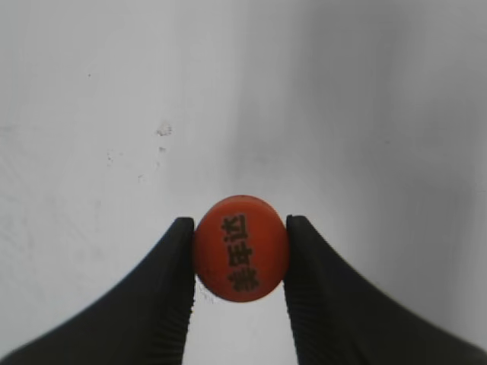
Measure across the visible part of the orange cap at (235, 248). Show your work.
True size ≈ 2.7 cm
Opposite edges: (193, 248), (288, 248)
Size in the image = 288 - 193 = 95 px
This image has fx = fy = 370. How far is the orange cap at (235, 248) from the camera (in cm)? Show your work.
Depth = focal length · true size / size in the image = 370 · 2.7 / 95 = 10.5 cm
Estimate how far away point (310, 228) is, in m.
0.11
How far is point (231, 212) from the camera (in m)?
0.10
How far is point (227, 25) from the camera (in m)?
0.17
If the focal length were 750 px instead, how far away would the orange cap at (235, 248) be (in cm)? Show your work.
Depth = focal length · true size / size in the image = 750 · 2.7 / 95 = 21.3 cm
